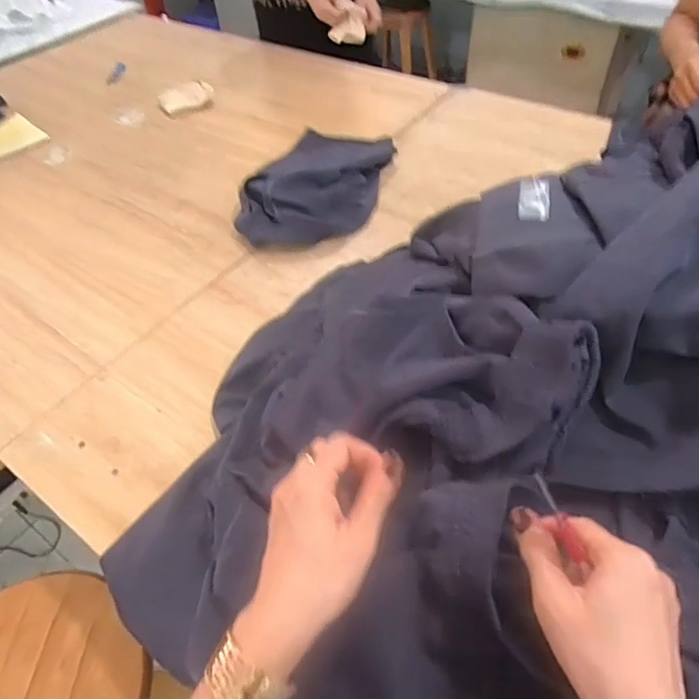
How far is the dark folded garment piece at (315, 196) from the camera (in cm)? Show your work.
Edge pixels: (239, 190), (379, 190)
True size ≈ 25.4 cm
Size in the image = 379 − 239 = 140 px
Focal length ≈ 520 px
Distance = focal length × true size / size in the image = 520 × 25.4 / 140 = 94.3 cm
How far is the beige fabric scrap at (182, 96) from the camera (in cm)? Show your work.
Edge pixels: (158, 104), (214, 90)
True size ≈ 13.6 cm
Size in the image = √((214 − 158)² + (104 − 90)²) = 58 px
Distance = focal length × true size / size in the image = 520 × 13.6 / 58 = 121.9 cm
